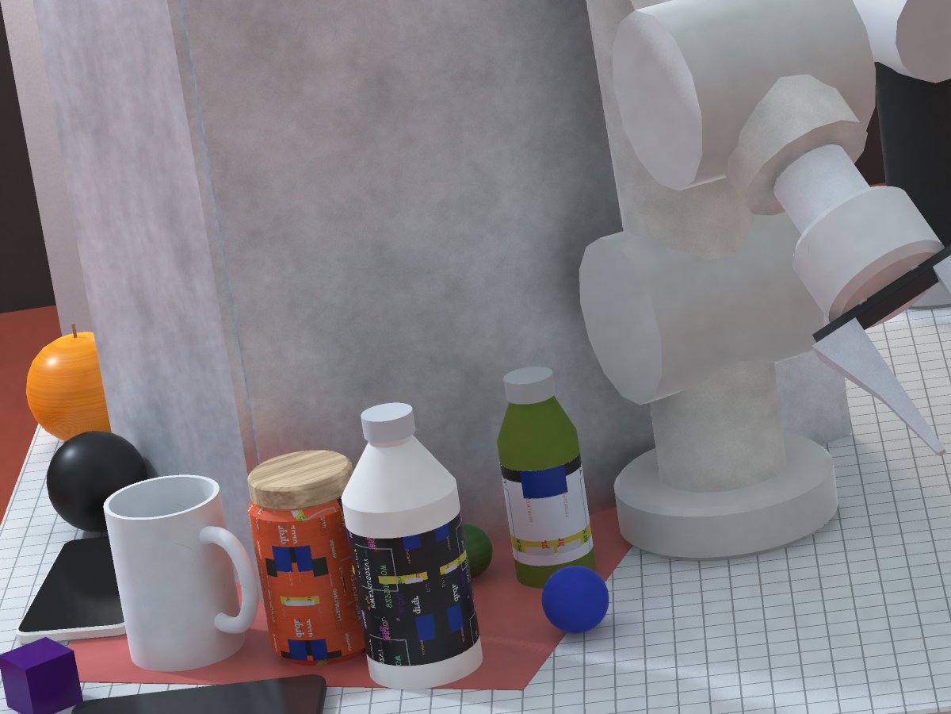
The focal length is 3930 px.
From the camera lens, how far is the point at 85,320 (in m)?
3.771

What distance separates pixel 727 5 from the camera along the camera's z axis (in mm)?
2208

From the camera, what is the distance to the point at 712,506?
2386 millimetres

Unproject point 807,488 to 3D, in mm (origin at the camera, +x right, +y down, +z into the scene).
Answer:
(203, 80, 2400)

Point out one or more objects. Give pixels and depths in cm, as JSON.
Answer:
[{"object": "mug", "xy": [179, 573], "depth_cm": 233.2}, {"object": "phone", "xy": [76, 596], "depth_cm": 246.6}]

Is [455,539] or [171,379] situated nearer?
[455,539]

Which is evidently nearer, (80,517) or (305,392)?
(305,392)

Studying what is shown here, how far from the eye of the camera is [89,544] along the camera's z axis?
2.549 m

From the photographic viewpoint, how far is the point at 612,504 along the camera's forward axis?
98.53 inches

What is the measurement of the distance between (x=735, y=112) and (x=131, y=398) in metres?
0.569

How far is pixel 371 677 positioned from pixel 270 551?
94mm

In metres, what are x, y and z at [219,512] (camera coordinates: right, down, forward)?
(-0.153, 0.093, 2.346)

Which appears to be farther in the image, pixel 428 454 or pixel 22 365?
pixel 22 365

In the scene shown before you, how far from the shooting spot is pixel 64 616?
2438mm

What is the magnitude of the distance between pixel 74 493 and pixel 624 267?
16.75 inches

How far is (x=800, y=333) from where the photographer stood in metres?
2.390

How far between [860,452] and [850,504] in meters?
0.088

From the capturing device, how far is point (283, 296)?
93.34 inches
